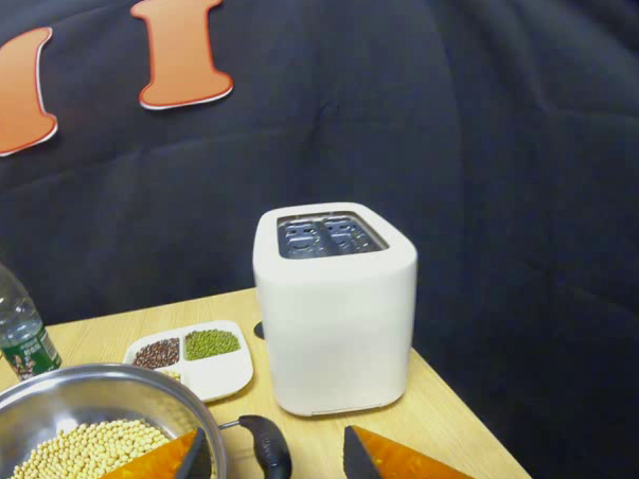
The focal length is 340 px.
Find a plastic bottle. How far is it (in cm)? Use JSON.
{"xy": [12, 321], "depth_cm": 27.2}
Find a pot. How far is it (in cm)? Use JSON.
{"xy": [78, 395], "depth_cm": 28.9}
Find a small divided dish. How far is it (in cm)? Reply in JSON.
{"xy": [214, 376], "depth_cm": 35.4}
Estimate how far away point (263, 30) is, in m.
0.47
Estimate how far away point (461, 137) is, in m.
0.56
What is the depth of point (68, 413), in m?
0.29
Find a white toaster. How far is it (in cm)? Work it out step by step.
Location: (333, 252)
Edges: (262, 315), (414, 298)
Size in the image = √((414 - 262)² + (315 - 298)²) = 153 px
Physical size ≈ 11.4 cm
Depth = focal length · physical size / size in the image = 340 · 11.4 / 153 = 25.3 cm
